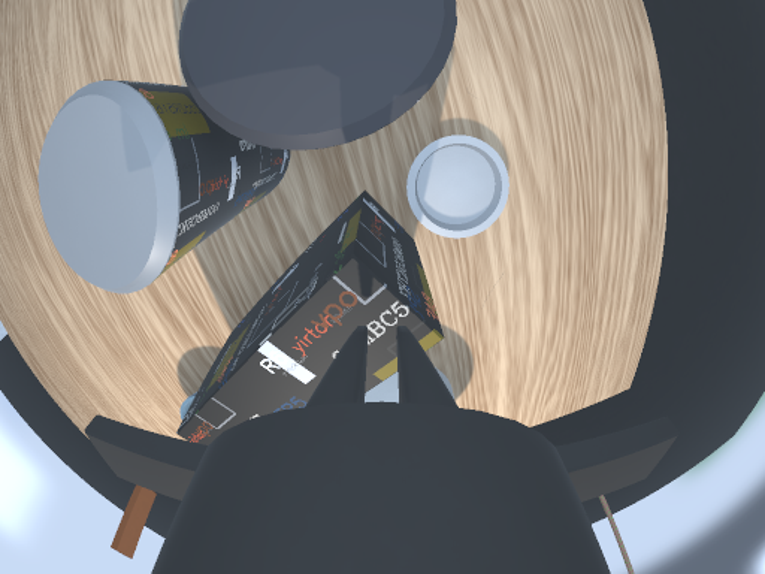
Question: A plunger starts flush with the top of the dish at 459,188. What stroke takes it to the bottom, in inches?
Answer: Approximately 0.3in

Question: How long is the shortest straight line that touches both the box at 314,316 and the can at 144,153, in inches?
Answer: Approximately 1.6in

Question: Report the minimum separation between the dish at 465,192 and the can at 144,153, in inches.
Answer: Approximately 2.7in

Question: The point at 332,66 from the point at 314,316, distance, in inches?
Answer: Approximately 2.9in

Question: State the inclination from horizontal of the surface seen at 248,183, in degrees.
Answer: Approximately 90 degrees

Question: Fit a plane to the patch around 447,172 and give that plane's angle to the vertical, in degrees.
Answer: Approximately 90 degrees

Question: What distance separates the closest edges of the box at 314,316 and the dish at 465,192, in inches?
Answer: Approximately 0.4in

